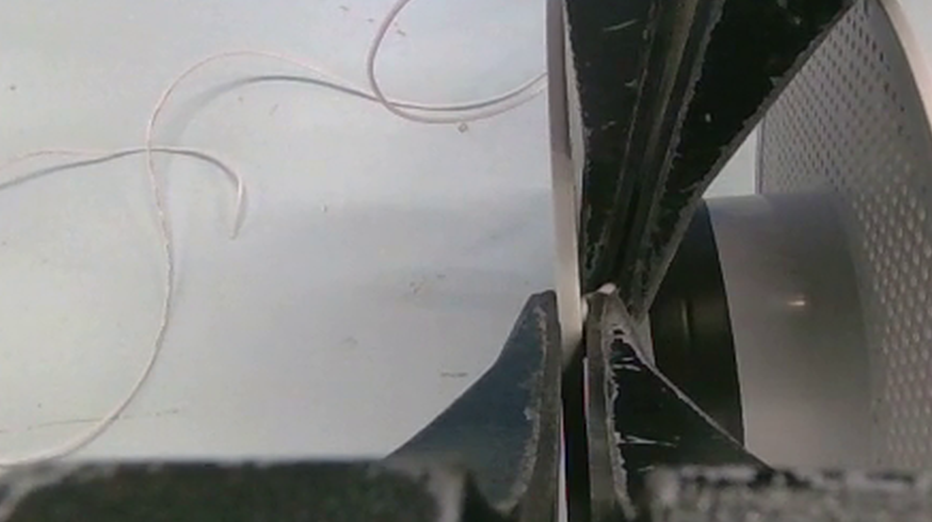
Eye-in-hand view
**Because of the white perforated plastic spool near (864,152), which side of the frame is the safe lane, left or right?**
left

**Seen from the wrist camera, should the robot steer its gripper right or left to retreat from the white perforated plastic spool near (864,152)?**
left

